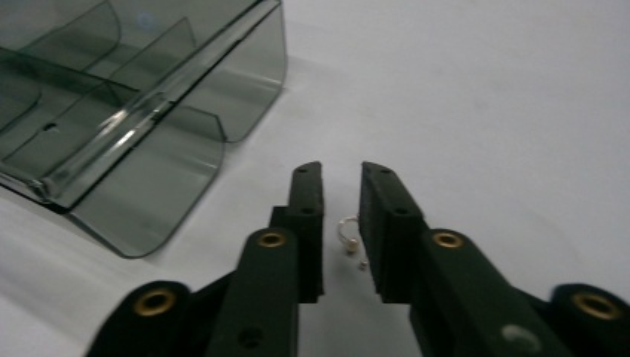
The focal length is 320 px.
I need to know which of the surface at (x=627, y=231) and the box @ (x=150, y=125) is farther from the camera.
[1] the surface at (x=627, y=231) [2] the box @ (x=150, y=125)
[1] the surface at (x=627, y=231)
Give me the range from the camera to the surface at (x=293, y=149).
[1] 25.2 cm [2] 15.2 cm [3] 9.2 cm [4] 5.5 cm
[2] 15.2 cm
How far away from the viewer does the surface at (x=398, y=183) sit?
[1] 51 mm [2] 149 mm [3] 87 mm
[3] 87 mm
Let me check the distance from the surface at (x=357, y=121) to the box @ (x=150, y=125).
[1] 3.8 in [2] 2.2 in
[1] 3.8 in
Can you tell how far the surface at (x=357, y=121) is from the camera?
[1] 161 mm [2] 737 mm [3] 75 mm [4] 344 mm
[1] 161 mm
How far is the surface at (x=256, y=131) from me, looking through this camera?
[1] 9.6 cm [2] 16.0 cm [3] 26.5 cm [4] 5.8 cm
[2] 16.0 cm
